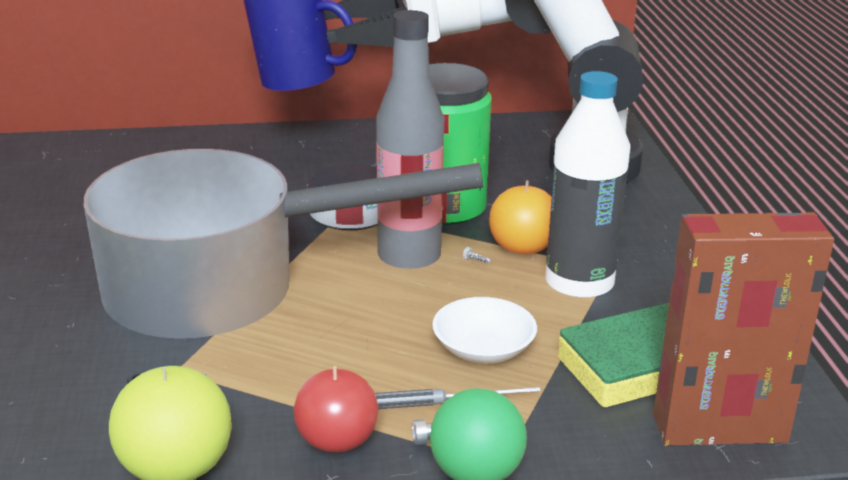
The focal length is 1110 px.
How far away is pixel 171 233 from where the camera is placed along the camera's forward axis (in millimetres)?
1051

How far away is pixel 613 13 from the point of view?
135.3cm

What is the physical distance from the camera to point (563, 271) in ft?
3.227

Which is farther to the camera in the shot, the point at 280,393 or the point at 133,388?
the point at 280,393

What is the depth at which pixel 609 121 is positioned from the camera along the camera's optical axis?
0.922m

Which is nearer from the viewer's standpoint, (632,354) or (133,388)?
(133,388)

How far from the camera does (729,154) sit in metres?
3.262

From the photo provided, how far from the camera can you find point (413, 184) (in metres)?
0.933

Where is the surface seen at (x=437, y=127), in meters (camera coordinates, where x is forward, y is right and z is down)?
(0.969, 0.012, -0.098)

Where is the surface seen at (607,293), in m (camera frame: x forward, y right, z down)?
(0.995, 0.164, 0.048)

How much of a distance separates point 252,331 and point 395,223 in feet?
0.543

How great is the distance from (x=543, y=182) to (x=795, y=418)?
42.2 cm

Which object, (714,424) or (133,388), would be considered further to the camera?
(714,424)

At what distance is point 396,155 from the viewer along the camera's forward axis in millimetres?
972

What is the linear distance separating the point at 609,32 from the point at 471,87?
0.578 feet

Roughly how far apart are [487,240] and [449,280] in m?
0.084

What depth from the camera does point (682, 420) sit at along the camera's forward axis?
2.635 ft
